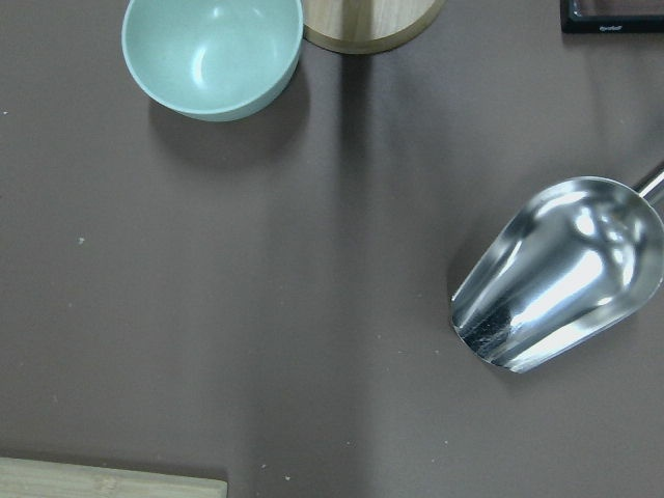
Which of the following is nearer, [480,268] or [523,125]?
[480,268]

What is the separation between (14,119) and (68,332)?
19.3 cm

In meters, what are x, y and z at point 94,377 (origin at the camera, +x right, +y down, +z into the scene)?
(-0.186, 0.101, 0.374)

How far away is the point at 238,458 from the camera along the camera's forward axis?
0.355 meters

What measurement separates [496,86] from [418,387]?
0.792 ft

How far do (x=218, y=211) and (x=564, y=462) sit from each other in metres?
0.315

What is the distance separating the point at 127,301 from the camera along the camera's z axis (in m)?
0.381

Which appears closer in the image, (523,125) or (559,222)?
(559,222)

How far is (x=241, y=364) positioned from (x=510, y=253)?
214 millimetres

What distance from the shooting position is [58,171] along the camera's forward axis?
0.403m

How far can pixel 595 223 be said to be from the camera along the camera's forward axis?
32.9 centimetres

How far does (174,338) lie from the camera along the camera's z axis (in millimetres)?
373

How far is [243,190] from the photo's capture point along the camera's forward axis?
38.6 cm

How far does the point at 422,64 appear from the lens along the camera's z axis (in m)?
0.388

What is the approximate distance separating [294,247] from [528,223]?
0.564ft

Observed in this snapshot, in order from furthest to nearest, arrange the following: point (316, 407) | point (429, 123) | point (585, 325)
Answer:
point (429, 123)
point (316, 407)
point (585, 325)

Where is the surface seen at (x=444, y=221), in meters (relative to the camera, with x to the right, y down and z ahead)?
(0.085, -0.020, 0.368)

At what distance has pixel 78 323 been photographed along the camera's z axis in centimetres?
38.2

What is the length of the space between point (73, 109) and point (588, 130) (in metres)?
0.422

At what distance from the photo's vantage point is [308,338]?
1.194 feet

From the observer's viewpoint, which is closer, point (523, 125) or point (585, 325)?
point (585, 325)

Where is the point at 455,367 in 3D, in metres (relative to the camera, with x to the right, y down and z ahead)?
(0.090, 0.088, 0.351)

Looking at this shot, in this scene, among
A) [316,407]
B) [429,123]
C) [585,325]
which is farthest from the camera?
[429,123]
